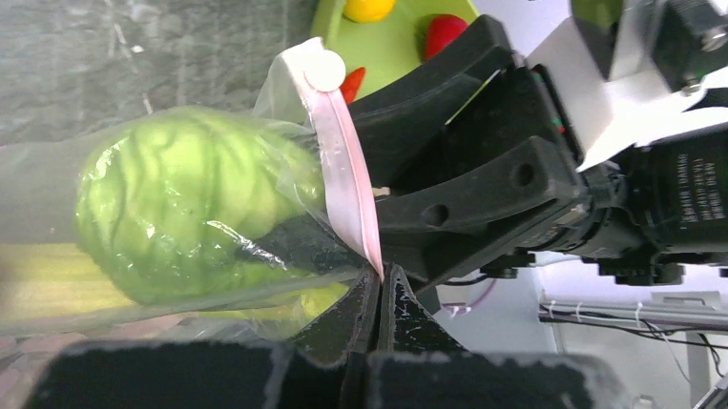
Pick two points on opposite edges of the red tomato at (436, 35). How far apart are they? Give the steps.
Real size ~ 6.2 cm
Edge pixels: (424, 48), (456, 17)
Size in pixels = sqrt((456 - 424)**2 + (48 - 17)**2) = 45 px
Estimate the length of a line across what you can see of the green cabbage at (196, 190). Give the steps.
Real size ~ 6.5 cm
Edge pixels: (179, 108), (217, 292)
Size in pixels = sqrt((217 - 179)**2 + (292 - 108)**2) = 188 px
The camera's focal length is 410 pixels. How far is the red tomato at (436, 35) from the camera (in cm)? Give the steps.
Depth = focal length * real size / size in pixels = 410 * 6.2 / 45 = 56.5 cm
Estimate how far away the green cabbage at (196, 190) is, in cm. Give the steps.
Depth = focal length * real size / size in pixels = 410 * 6.5 / 188 = 14.2 cm
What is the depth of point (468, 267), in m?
0.166
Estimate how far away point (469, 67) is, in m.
0.159
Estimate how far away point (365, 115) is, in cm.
17.1
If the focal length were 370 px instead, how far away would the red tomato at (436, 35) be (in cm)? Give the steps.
Depth = focal length * real size / size in pixels = 370 * 6.2 / 45 = 51.0 cm
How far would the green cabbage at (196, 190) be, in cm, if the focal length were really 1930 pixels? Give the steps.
Depth = focal length * real size / size in pixels = 1930 * 6.5 / 188 = 66.7 cm
